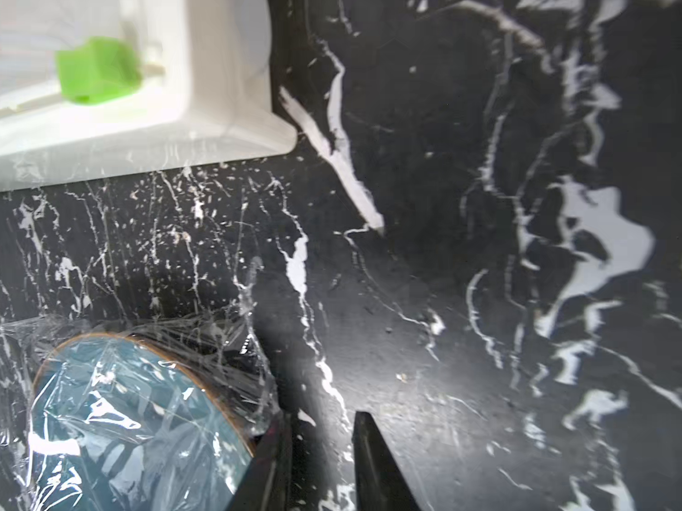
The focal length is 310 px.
the plastic wrap at (x=147, y=404) depth value - 18.2 cm
sideways move to the plastic wrap at (x=147, y=404) - 10.6 cm left
